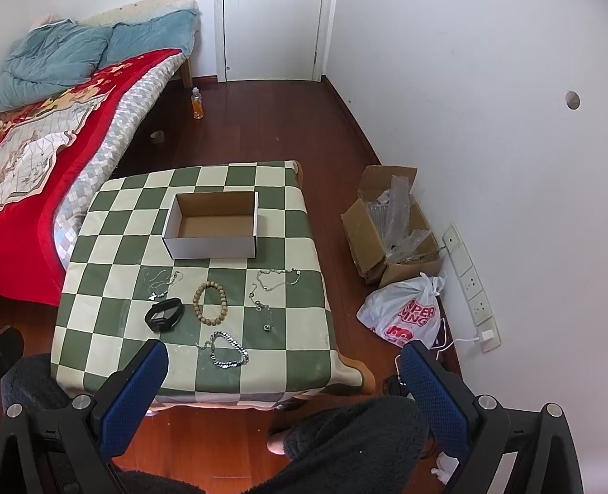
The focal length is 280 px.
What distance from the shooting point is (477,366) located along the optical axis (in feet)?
2.40

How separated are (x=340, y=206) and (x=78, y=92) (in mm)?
1714

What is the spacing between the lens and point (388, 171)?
102.9 centimetres

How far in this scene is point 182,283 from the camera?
1.642 feet

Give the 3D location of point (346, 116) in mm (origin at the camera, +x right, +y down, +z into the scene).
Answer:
(319, -950, 1863)

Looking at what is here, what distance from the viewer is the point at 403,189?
106.7 centimetres

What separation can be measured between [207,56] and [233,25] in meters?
0.38

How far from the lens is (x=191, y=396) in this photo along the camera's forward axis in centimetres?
39.0

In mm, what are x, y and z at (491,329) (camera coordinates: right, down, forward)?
(579, 239, 683)

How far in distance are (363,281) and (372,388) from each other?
0.62m

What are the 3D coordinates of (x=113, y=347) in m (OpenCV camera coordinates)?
(-0.349, 0.182, 0.400)

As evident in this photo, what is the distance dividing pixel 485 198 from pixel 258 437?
100.6 centimetres

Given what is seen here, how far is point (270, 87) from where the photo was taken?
2.13 meters

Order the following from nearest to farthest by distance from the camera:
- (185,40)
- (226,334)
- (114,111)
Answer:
1. (226,334)
2. (114,111)
3. (185,40)

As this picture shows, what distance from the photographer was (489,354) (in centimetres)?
67.9

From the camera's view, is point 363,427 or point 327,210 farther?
point 327,210

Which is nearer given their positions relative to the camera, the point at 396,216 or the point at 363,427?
the point at 363,427

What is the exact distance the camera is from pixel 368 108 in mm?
1506

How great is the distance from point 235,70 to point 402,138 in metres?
1.76

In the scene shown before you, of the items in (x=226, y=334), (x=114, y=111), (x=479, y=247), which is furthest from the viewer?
(x=114, y=111)

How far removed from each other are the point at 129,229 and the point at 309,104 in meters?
1.82

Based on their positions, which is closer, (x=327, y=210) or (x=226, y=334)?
(x=226, y=334)

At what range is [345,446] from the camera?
329 millimetres
